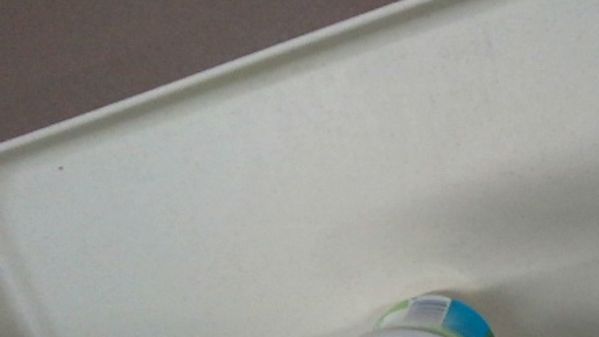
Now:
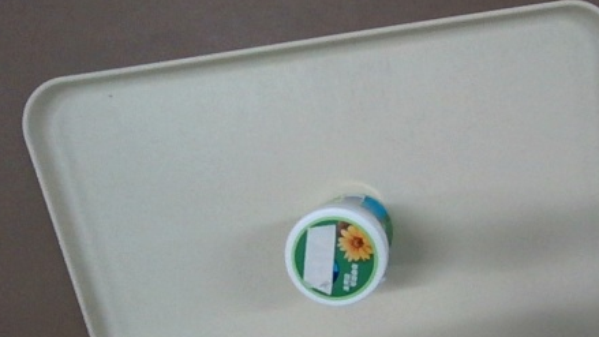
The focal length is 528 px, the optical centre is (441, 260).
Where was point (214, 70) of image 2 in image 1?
[206, 101]
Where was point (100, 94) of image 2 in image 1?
[47, 168]
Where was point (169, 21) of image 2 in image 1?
[128, 34]
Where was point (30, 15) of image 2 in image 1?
out of view
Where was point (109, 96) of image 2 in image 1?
[60, 168]
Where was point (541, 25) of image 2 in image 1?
out of view
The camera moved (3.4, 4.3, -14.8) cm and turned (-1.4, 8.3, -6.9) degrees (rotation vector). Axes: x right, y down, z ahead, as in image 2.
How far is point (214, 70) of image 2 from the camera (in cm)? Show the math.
In image 1: (206, 101)
Lens distortion: small
Corrected for the turn = (206, 101) rotated by (1.4, -8.3, 6.9) degrees = (129, 39)
Disparity in x = 129 - 214 = -85 px
Pixels from centre = 129 - 441 = -312 px
Depth = (focal length * move right - pixels from centre * move ahead) / disparity = (528 * 3.4 - (-312) * (-14.8)) / (-85) = (1795.2 - 4617.6) / (-85) = -2822.4 / (-85) = 33.2 cm
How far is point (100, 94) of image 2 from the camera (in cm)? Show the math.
In image 1: (47, 168)
Lens distortion: too large to triangulate
Depth ~ 33.8 cm
